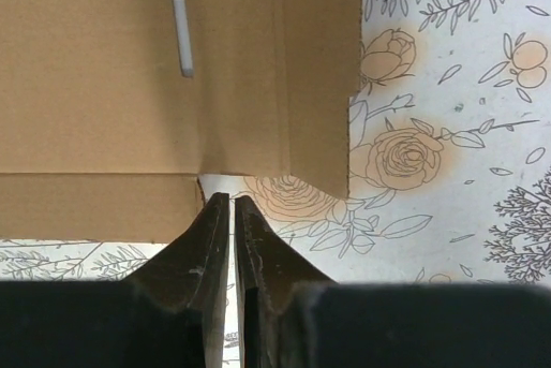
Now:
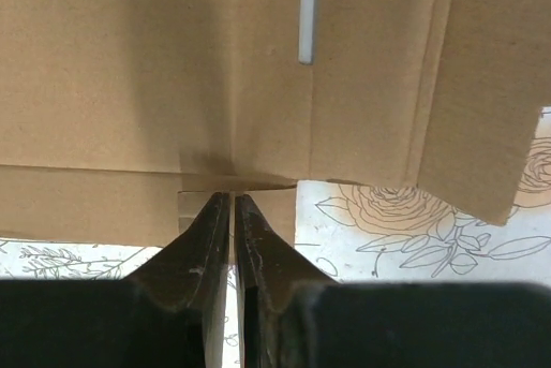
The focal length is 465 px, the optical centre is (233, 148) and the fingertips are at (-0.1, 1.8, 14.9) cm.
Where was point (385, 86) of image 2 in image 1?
[251, 90]
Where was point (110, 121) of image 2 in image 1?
[43, 132]
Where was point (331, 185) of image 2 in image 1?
[235, 180]
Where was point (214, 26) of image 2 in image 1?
[113, 49]
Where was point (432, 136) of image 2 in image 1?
[292, 130]
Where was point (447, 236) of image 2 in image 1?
[343, 220]
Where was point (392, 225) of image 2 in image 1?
[296, 213]
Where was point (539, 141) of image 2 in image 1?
[397, 132]
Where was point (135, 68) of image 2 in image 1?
[58, 86]
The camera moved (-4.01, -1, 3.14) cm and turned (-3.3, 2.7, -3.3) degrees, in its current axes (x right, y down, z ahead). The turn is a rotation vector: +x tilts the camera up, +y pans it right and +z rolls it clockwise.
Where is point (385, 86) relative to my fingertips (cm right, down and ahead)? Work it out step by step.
Same point in image 1: (251, 90)
Lens distortion: small
Corrected for the turn = (251, 90) rotated by (3.3, -2.7, 3.3) degrees = (233, 63)
Shift in x = 233 - 385 = -152 px
Pixels from centre = 233 - 233 = 0 px
Depth = (focal length * move right - pixels from centre * move ahead) / shift = (465 * (-4.01) - 0 * 3.14) / (-152) = (-1864.65 - 0) / (-152) = -1864.65 / (-152) = 12.3 cm
Right of the camera = (x - centre x) * depth / focal length = (385 - 233) * 12.3 / 465 = 4.0 cm
Down from the camera = (y - centre y) * depth / focal length = (86 - 148) * 12.3 / 465 = -1.6 cm
From the fingertips = (right, down, depth) - fingertips = (4.0, -1.6, 12.3) - (-0.1, 1.8, 14.9) = (4.1, -3.4, -2.6) cm
Would closing now pinch that exact spot? no
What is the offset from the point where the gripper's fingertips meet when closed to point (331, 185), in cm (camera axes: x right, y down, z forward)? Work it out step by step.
Same point in image 1: (235, 180)
Lens distortion: small
Corrected for the turn = (235, 180) rotated by (3.3, -2.7, 3.3) degrees = (212, 153)
Shift in x = 212 - 331 = -119 px
Pixels from centre = 212 - 233 = -21 px
Depth = (focal length * move right - pixels from centre * move ahead) / shift = (465 * (-4.01) - (-21) * 3.14) / (-119) = (-1864.65 - (-65.94)) / (-119) = -1798.71 / (-119) = 15.1 cm
Right of the camera = (x - centre x) * depth / focal length = (331 - 233) * 15.1 / 465 = 3.2 cm
Down from the camera = (y - centre y) * depth / focal length = (185 - 148) * 15.1 / 465 = 1.2 cm
From the fingertips = (right, down, depth) - fingertips = (3.2, 1.2, 15.1) - (-0.1, 1.8, 14.9) = (3.3, -0.6, 0.2) cm
Would closing now pinch that exact spot? maybe
